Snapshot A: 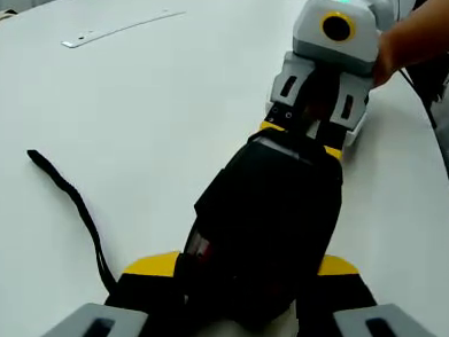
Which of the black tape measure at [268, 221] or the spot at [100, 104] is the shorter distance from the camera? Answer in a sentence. In the comparison between the black tape measure at [268, 221] and the spot at [100, 104], the closer to the camera is the black tape measure at [268, 221].
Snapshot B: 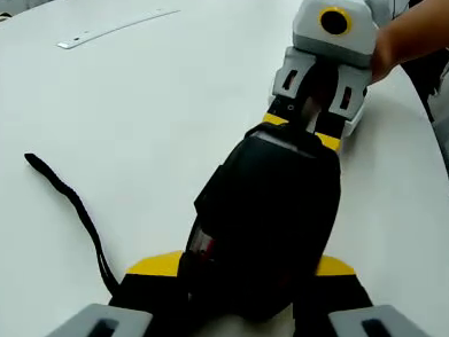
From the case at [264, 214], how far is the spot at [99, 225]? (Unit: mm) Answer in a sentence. Going straight from the case at [264, 214] to the spot at [99, 225] covers 114 mm.
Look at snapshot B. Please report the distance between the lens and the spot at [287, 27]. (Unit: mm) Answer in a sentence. The camera is separated from the spot at [287, 27] by 500 mm.
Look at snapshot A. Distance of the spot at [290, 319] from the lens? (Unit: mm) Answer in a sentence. The distance between the camera and the spot at [290, 319] comes out to 114 mm.
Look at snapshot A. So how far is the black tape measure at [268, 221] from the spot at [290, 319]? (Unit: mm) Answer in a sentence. Taking depth into account, the black tape measure at [268, 221] and the spot at [290, 319] are 83 mm apart.
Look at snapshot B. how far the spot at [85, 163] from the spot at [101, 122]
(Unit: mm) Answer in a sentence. As the crow flies, the spot at [85, 163] to the spot at [101, 122] is 49 mm.
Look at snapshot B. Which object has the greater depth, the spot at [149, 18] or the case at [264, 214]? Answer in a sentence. Ranking the spot at [149, 18] and the case at [264, 214] by depth, the farther comes out as the spot at [149, 18].
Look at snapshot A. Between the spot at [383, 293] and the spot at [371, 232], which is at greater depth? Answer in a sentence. Of the spot at [383, 293] and the spot at [371, 232], the one farther from the camera is the spot at [371, 232].
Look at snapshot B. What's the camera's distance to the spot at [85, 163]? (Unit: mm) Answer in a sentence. The z-distance from the camera to the spot at [85, 163] is 165 mm.
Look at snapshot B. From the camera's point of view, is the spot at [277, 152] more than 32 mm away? yep
